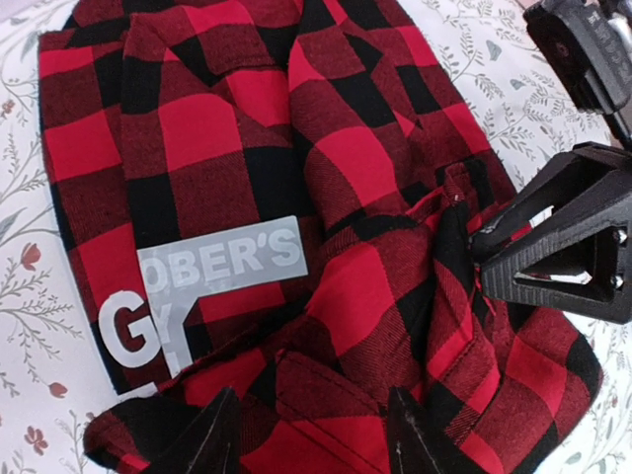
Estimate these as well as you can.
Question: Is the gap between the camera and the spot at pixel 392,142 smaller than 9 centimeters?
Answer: nope

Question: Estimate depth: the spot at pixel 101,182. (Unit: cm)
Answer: about 14.9 centimeters

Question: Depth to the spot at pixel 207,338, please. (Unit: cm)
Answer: about 14.1 centimeters

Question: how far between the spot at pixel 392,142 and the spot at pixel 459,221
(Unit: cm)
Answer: about 6.1 centimeters

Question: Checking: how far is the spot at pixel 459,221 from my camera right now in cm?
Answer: about 14.3 centimeters

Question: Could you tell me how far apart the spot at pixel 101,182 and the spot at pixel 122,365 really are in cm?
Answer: about 9.2 centimeters

